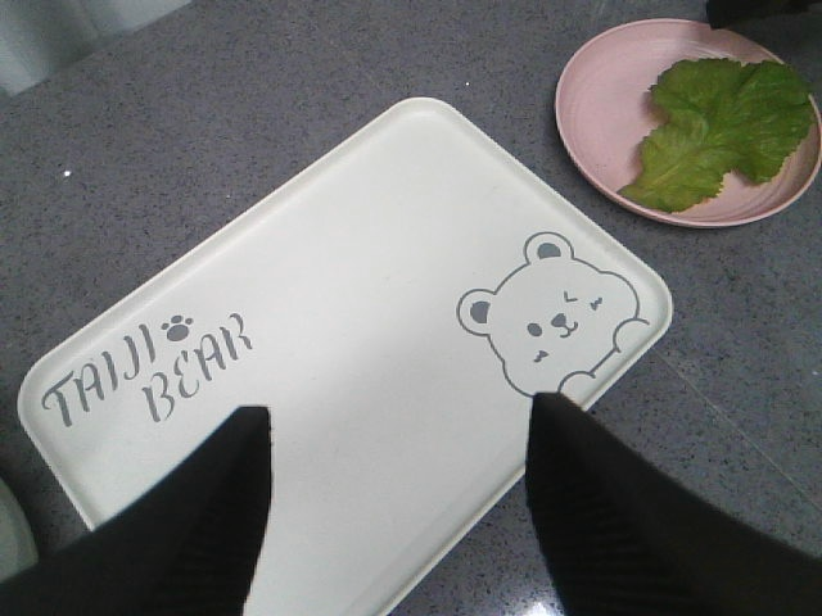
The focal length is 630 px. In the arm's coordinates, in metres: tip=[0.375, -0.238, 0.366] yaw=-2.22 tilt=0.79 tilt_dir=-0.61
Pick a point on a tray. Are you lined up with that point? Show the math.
Tray: pixel (392, 302)
Going straight down, the gripper lands at: (397, 523)
Gap right in the image ~ -0.005 m
Gap up in the image ~ 0.142 m
Image right, in the arm's axes = (cos(yaw), sin(yaw)) = (cos(-2.22), sin(-2.22)) = (-0.605, -0.797)
Image up, in the arm's axes = (-sin(yaw), cos(yaw)) = (0.797, -0.605)
Move = gap right * image right + gap up * image up = -0.005 * (-0.605, -0.797) + 0.142 * (0.797, -0.605) = (0.116, -0.082) m
New position = tip + move = (0.375, -0.238) + (0.116, -0.082) = (0.491, -0.320) m
Length of the move = sqrt(0.116**2 + (-0.082)**2) = 0.142 m
Lined up (within 0.02 m)? 0.142 >= 0.02, so no
